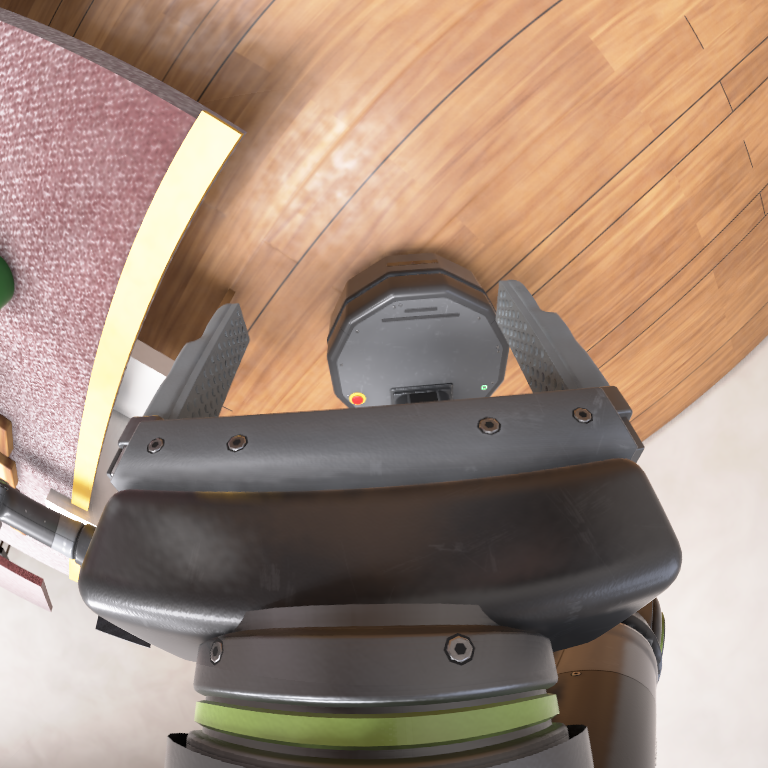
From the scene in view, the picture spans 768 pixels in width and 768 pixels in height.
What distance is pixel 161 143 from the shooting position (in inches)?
9.31

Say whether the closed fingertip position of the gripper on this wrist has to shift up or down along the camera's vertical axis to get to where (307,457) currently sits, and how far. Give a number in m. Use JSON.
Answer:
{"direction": "down", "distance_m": 0.046}

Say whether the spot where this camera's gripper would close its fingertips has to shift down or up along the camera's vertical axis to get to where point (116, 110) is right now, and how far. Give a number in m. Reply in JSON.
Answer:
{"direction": "up", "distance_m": 0.197}

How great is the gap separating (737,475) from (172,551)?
218.7 centimetres

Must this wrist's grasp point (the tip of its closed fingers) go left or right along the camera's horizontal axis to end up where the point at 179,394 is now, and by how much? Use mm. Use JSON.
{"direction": "left", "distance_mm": 57}

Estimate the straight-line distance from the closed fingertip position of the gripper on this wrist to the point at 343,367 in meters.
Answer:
0.874

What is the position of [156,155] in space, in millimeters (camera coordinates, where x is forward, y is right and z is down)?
(242, -191, -192)

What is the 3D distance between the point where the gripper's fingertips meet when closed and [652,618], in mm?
276

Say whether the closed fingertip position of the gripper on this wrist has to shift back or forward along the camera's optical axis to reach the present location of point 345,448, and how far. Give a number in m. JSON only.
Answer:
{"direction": "back", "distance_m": 0.090}

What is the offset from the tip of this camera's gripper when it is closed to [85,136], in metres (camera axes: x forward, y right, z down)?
(0.053, -0.257, -0.186)

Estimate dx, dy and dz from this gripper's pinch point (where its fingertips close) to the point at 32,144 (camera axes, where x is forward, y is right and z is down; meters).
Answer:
(0.040, -0.327, -0.195)

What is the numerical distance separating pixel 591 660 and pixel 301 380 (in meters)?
1.339

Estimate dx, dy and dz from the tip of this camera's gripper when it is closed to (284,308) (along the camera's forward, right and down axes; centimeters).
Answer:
(102.5, -31.3, -21.0)

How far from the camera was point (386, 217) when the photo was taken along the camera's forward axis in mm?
1012

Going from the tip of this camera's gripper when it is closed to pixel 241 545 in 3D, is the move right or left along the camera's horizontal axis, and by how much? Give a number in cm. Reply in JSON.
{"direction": "left", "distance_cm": 1.6}

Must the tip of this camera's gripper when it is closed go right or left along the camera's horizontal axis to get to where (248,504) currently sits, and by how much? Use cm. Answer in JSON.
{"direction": "left", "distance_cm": 1.7}

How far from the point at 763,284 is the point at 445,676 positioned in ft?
7.169

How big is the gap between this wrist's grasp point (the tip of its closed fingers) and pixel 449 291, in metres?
0.780

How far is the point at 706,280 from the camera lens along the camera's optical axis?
3.777 ft

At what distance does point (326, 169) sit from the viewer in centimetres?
90.9
